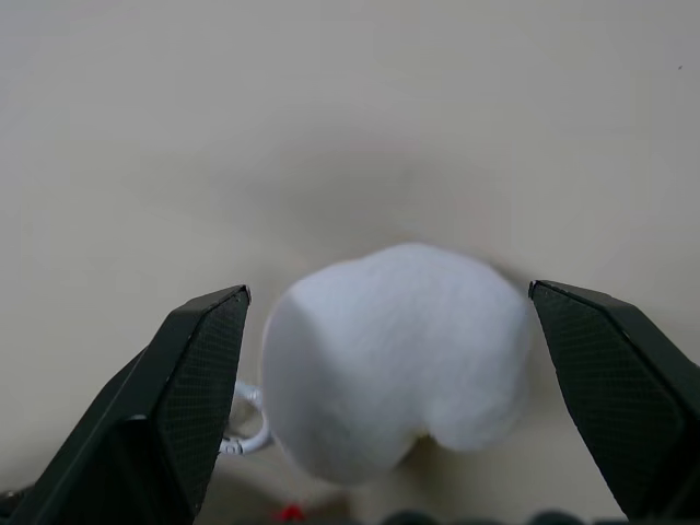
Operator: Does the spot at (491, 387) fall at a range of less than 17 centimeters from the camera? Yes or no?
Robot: yes
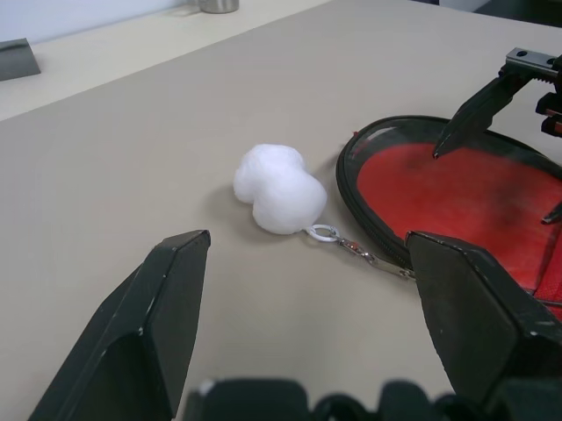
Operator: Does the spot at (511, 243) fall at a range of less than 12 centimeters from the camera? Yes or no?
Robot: no
